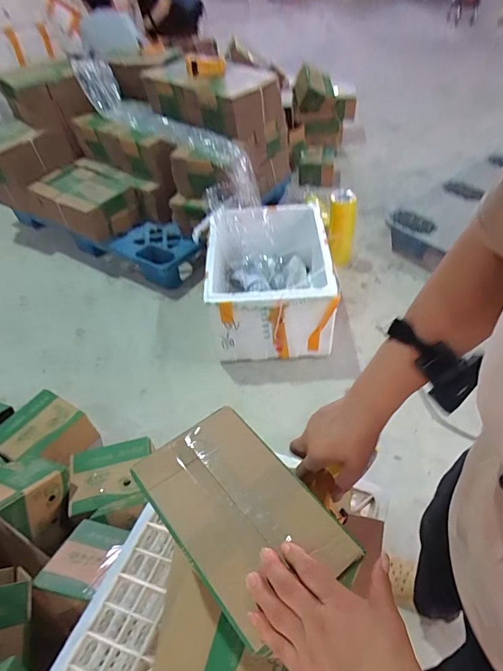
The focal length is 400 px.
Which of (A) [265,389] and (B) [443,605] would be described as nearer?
(B) [443,605]

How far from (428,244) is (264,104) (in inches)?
45.77

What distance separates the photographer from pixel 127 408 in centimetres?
154.5

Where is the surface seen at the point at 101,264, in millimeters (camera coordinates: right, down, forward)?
(-828, -359, 2474)

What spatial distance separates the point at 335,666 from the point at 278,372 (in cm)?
135.3

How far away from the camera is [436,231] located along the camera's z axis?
214.1 centimetres

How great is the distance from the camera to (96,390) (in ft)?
5.24

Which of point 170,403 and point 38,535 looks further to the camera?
point 170,403

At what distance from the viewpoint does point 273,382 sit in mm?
1554

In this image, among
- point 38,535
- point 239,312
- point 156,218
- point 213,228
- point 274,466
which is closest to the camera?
point 274,466

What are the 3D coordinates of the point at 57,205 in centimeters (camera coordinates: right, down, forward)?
(-94.4, -59.7, 226.2)

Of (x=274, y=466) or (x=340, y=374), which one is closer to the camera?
(x=274, y=466)

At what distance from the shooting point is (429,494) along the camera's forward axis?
3.770 ft

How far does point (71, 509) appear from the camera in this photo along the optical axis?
3.666ft

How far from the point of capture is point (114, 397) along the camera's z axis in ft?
5.19

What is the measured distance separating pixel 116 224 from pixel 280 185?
3.431ft

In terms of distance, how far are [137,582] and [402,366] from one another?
487 millimetres

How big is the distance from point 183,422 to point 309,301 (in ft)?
2.07

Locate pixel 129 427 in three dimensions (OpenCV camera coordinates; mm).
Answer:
(-448, 357, 1504)

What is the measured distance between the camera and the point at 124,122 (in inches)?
104.59

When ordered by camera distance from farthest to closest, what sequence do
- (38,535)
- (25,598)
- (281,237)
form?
1. (281,237)
2. (38,535)
3. (25,598)

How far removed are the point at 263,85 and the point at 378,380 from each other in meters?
2.55

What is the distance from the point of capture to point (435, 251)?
6.963ft
